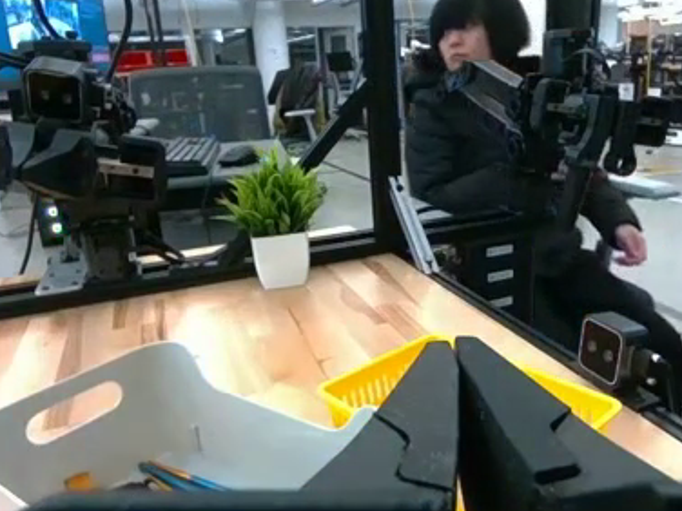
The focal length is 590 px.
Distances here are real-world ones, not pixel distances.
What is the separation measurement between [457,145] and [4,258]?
2.945m

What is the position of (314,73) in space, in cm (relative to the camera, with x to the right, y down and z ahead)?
(-16.0, -117.1, 381.8)

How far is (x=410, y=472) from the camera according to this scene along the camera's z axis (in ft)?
0.196

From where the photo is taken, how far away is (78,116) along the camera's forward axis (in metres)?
0.535

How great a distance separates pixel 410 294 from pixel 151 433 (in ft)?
1.158

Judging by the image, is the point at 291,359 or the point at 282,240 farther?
the point at 282,240

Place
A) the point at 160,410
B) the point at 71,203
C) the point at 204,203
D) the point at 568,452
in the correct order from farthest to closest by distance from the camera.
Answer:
the point at 204,203 > the point at 71,203 > the point at 160,410 > the point at 568,452

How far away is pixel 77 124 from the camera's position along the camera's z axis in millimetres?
534

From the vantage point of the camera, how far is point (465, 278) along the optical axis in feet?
2.888

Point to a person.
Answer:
(459, 151)

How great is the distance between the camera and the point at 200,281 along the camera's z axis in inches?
30.14

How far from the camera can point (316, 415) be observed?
17.68 inches

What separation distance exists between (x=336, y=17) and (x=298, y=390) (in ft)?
12.481

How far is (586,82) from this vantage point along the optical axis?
2.400ft

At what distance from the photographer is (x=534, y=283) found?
93.0 cm

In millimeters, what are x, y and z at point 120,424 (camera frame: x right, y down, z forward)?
(-141, 109, 391)

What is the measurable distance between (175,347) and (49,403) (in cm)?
7.8

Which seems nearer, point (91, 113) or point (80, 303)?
point (91, 113)
